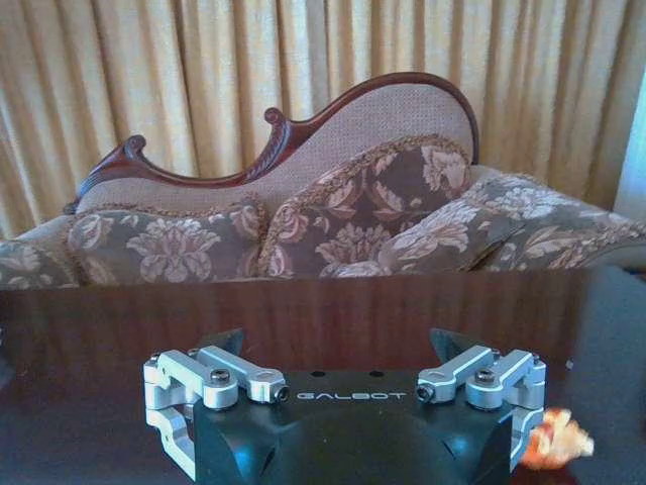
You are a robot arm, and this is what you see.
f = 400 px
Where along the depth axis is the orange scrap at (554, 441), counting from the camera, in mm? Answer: 229
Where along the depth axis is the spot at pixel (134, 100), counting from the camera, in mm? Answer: 2024
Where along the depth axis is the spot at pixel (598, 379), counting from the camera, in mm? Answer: 298
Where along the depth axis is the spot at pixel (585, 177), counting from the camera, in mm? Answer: 2192
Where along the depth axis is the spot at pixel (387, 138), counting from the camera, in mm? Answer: 1483
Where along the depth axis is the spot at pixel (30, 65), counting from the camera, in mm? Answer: 1942
